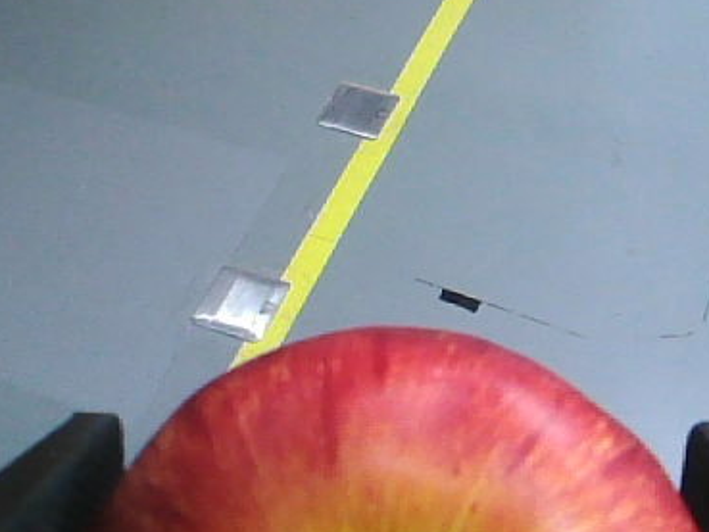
1. Can you tell me whether point [246, 77] or the apple at [402, 531] is closer to the camera?
apple at [402, 531]
2. distance from point [294, 175] to point [354, 398]? Measure in feet. A rough figure will do. Just the number.
5
3. How much deeper does point [79, 68] sit in the image than point [517, 208]? Measure in feet. A rough figure will do. Just the number.
1
4. i need the depth for point [294, 175]
Measure in feet. A rough figure will do. Just the number.
5
5. Can you tell how far point [506, 66] is from the camera? Measure in feet. A rough figure will do. Just the number.
6
6. For this image, determine the depth of point [440, 64]. Measure in feet. A rough figure will do. Just the number.
6
7. How far is the apple at [402, 531] to point [506, 66]? Measure in feet. A rough figure will do. Just the number.
5
